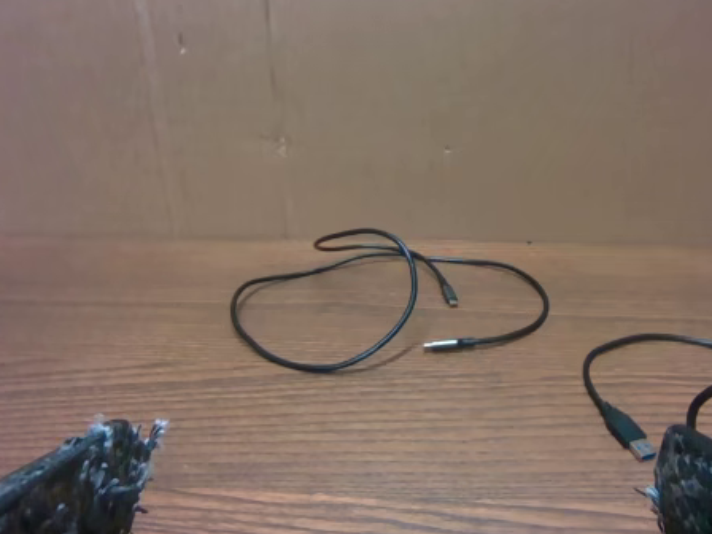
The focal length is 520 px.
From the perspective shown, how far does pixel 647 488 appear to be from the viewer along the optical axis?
29.0 centimetres

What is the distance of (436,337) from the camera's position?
1.456 feet

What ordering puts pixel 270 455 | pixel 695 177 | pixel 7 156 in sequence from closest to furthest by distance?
pixel 270 455
pixel 695 177
pixel 7 156

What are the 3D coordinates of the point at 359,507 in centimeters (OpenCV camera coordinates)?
(0.3, 13.8, 29.7)

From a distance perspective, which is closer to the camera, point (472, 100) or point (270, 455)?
point (270, 455)

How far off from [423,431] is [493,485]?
0.061 metres

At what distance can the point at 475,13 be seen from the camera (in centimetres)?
52.1

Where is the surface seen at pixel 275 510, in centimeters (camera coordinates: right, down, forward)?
(-4.5, 13.9, 30.0)

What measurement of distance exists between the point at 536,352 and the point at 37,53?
620mm

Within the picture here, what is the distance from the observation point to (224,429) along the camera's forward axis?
360 millimetres

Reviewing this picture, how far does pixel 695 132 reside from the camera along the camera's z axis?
53.7 cm

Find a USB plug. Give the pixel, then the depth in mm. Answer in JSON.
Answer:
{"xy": [634, 442], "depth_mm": 315}

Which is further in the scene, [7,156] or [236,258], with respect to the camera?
[7,156]

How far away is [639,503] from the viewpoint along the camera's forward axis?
0.282 metres

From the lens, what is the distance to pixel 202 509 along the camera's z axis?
0.305 meters

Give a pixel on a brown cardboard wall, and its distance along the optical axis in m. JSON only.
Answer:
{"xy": [541, 108], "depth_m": 0.551}

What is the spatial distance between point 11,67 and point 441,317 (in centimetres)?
55.7

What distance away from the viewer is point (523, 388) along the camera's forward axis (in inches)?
14.84

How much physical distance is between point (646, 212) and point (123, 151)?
628 mm
